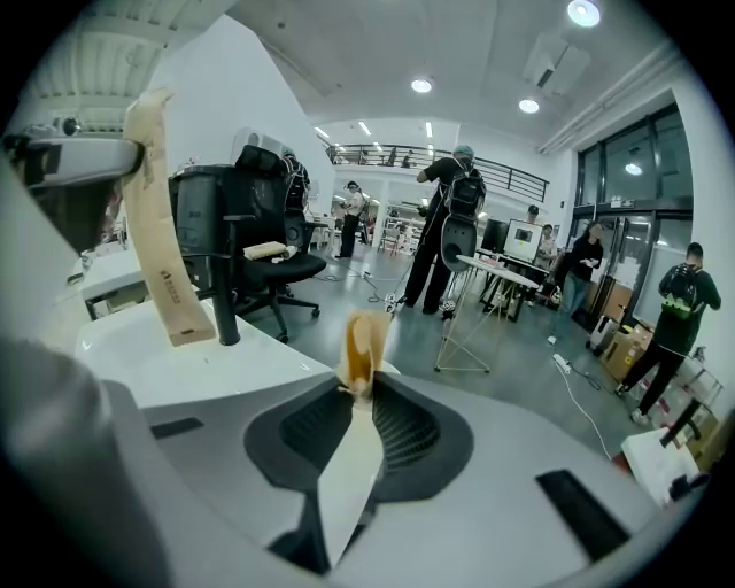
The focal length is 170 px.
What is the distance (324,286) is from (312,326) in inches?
30.69

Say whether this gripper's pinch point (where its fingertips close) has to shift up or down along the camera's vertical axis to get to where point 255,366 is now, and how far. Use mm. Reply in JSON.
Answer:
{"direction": "down", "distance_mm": 87}

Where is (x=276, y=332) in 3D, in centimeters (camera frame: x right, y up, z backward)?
(-59.9, -28.8, -104.1)

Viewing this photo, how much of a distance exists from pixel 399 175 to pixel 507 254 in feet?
14.839

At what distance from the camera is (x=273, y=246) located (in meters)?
0.993

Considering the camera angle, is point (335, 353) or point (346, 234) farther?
point (346, 234)

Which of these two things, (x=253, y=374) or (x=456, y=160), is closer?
(x=253, y=374)

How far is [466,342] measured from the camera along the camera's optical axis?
1286 millimetres

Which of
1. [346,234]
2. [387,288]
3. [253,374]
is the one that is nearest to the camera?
[253,374]

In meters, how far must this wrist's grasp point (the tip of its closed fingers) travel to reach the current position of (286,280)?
0.890

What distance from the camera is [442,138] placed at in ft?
15.544

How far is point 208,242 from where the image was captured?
0.828 m

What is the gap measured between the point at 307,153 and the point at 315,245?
2034 mm

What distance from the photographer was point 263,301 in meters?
1.109

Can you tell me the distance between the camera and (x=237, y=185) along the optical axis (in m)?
0.861

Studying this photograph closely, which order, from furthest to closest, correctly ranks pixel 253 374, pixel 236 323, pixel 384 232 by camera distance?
pixel 384 232 > pixel 236 323 > pixel 253 374

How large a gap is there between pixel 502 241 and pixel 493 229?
0.243 meters

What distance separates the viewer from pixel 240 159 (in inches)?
30.80

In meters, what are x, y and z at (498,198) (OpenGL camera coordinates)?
(3.916, 2.698, -4.023)

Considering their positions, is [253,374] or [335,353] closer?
[253,374]

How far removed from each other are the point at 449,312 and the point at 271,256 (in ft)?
5.129

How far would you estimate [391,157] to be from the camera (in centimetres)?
499.5

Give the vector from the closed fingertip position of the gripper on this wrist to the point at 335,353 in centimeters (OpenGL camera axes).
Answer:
(-18.3, -33.9, -89.7)

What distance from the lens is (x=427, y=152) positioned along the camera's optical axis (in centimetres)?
471.6

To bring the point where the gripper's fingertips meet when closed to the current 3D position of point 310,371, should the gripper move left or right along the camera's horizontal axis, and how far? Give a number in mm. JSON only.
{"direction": "left", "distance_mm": 93}

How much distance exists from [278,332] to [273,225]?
76.0cm

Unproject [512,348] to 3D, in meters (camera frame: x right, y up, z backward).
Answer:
(1.350, -0.554, -1.268)
